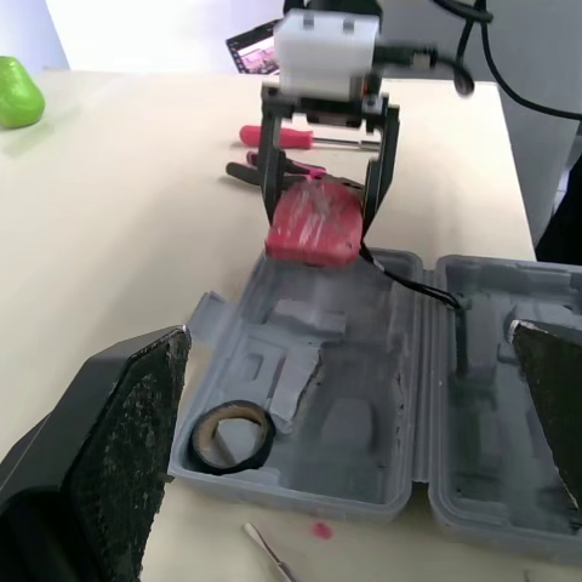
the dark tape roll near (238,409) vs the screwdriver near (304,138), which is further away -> screwdriver
